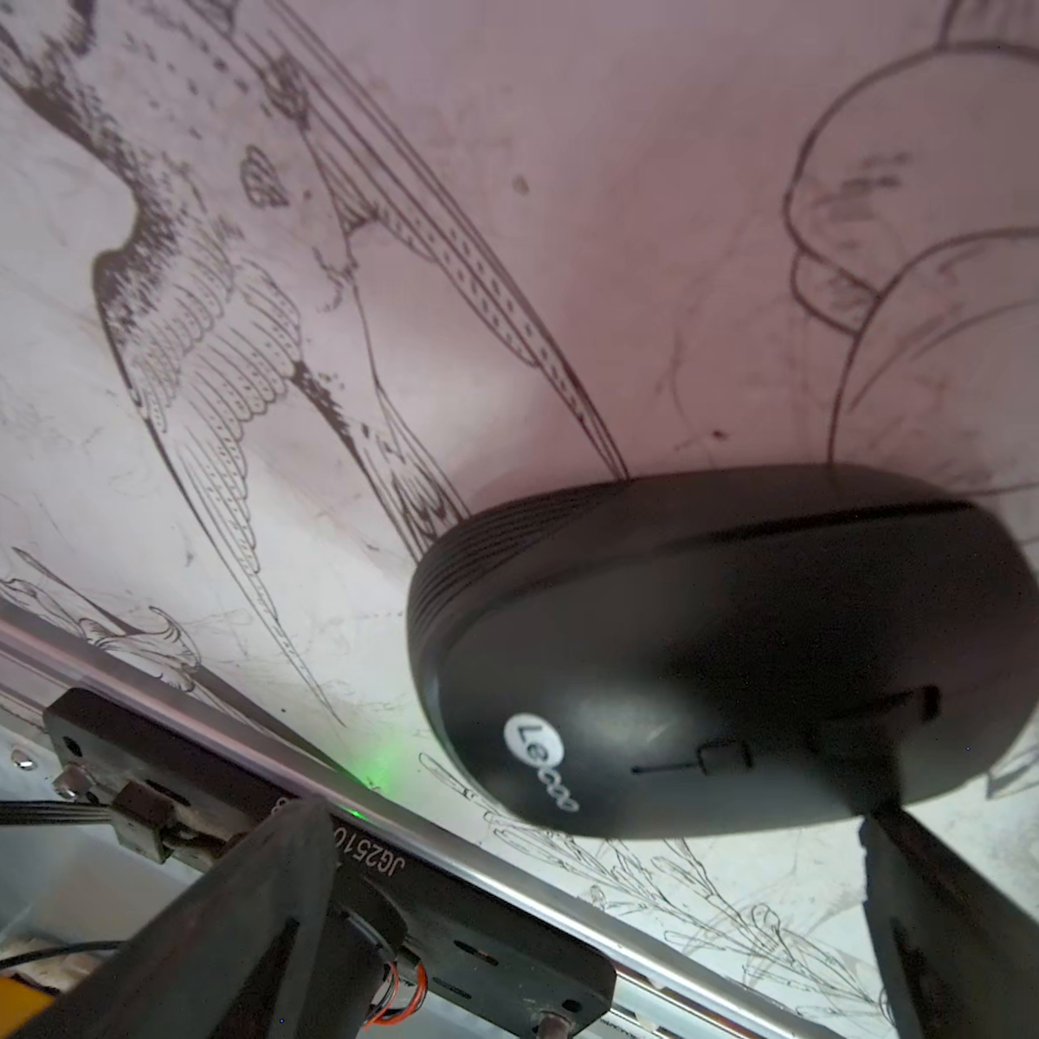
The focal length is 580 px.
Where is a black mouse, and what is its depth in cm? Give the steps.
Location: (725, 651)
Edge pixels: (715, 470), (750, 829)
Span in pixels = √((750 − 715)² + (829 − 470)²) = 361 px
Real span ≈ 5.3 cm
Distance from the camera = focal length × real span ÷ span in pixels = 580 × 5.3 ÷ 361 = 8.5 cm
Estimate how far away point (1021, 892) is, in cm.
11.8
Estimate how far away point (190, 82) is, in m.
0.08
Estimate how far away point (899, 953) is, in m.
0.09
